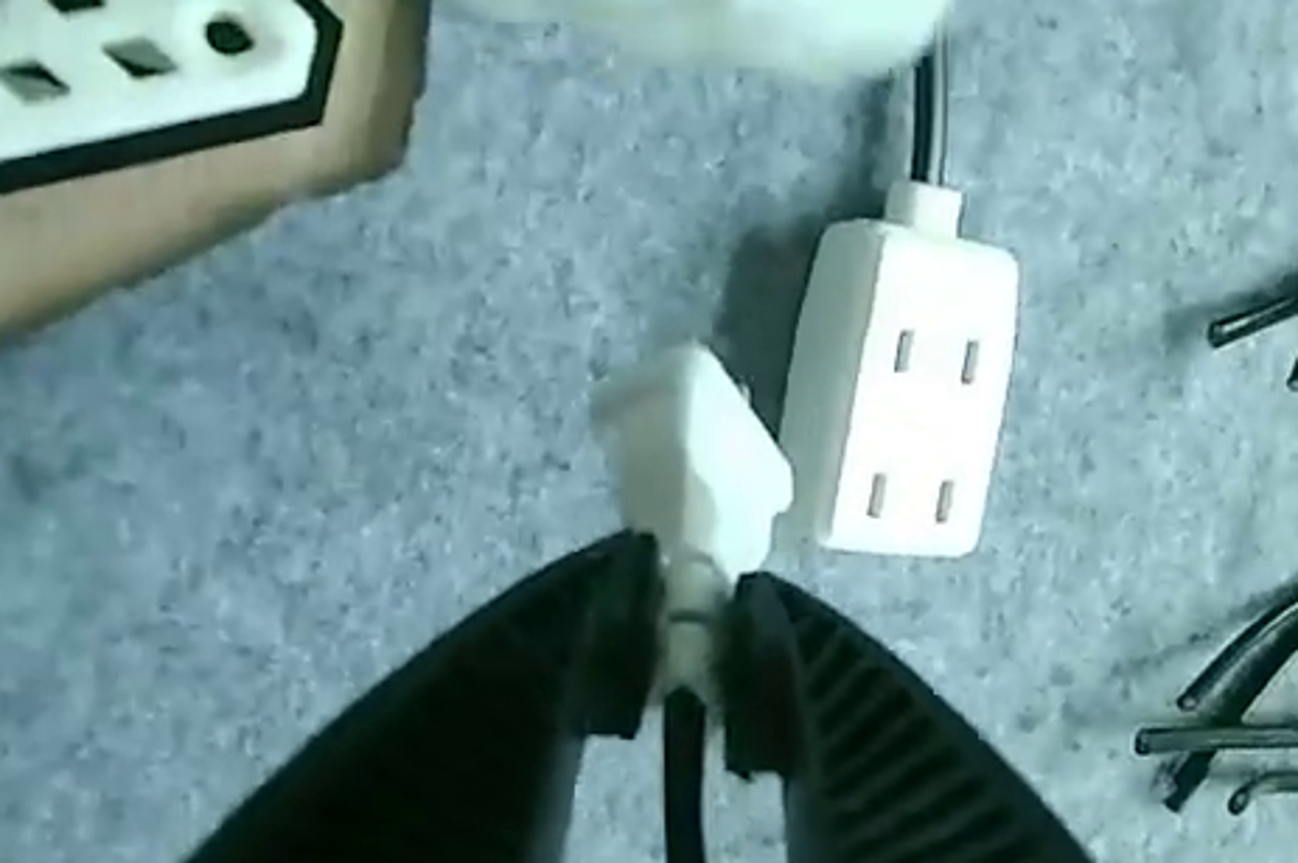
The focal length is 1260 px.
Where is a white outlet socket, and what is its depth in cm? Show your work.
Position in the image: (898, 385)
Edge pixels: (867, 550), (930, 208)
Apparent span = √((930 − 867)² + (550 − 208)²) = 348 px
Actual span ≈ 5.1 cm
Distance = focal length × actual span ÷ apparent span = 1260 × 5.1 ÷ 348 = 18.5 cm
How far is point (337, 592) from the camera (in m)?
0.170
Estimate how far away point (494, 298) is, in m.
0.175
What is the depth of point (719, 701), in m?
0.126
